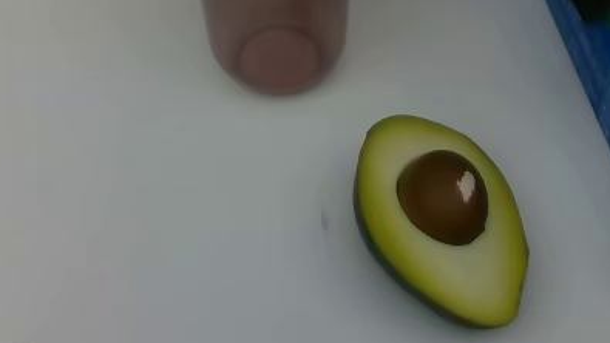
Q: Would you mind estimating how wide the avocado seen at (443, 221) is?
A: Around 0.086 m
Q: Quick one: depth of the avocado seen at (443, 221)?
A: Around 0.359 m
